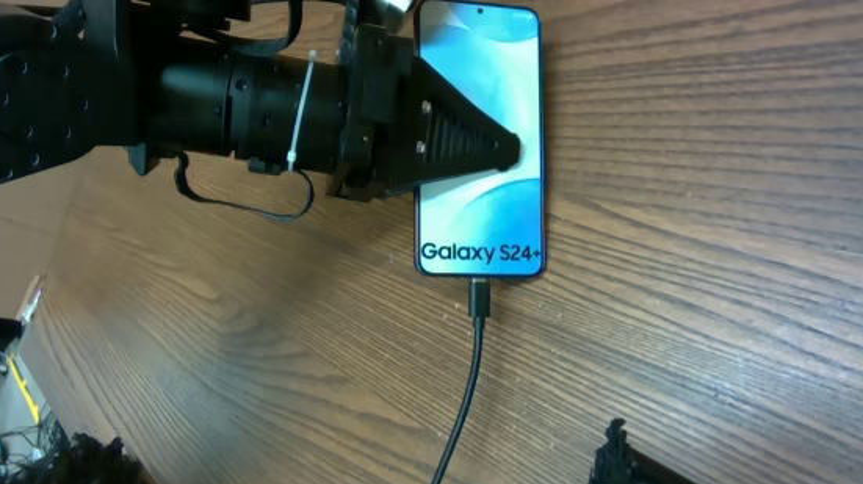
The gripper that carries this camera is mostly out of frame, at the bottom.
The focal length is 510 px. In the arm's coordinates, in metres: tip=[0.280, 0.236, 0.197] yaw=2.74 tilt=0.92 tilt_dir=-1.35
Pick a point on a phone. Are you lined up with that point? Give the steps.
Phone: pixel (480, 210)
Spot straight below the gripper: (612, 440)
Offset right in the picture: about -0.047 m
Offset up in the picture: about 0.124 m
Picture right, in the arm's axes = (cos(yaw), sin(yaw)) = (cos(2.74), sin(2.74)) = (-0.920, 0.391)
Picture up, in the arm's axes = (-sin(yaw), cos(yaw)) = (-0.391, -0.920)
Move = offset right * picture right + offset up * picture up = -0.047 * (-0.920, 0.391) + 0.124 * (-0.391, -0.920) = (-0.005, -0.132) m
New position = tip + move = (0.280, 0.236) + (-0.005, -0.132) = (0.275, 0.104) m
Distance to move = sqrt((-0.005)^2 + (-0.132)^2) = 0.132 m
Lined up (within 0.02 m)? 0.132 >= 0.02, so no
